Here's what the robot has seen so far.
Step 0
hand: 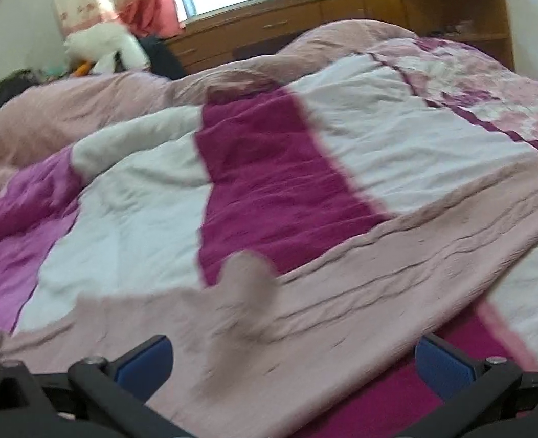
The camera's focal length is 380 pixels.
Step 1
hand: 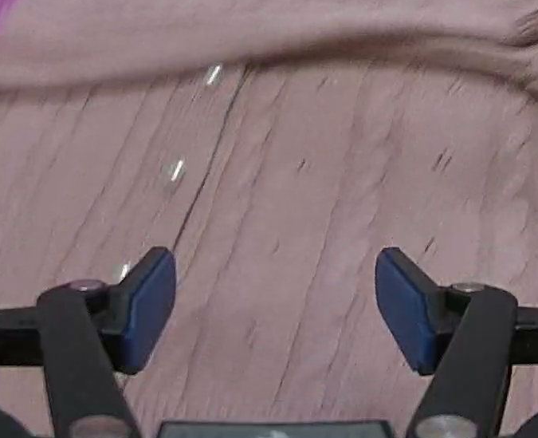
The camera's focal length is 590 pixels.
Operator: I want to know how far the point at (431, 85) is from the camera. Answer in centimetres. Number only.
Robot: 29.8
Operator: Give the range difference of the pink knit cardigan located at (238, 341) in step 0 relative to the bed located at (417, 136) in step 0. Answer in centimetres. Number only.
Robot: -19.7
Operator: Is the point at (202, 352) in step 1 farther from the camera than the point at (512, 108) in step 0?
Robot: Nope.
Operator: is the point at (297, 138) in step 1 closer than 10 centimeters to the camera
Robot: Nope.
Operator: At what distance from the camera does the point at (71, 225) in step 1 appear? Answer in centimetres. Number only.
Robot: 31.4
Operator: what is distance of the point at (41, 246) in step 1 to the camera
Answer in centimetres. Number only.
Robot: 31.0
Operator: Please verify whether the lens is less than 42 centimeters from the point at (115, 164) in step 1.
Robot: Yep.
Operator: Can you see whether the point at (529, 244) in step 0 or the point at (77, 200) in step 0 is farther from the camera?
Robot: point at (77, 200) in step 0
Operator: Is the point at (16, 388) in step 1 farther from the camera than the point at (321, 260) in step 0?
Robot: Nope.
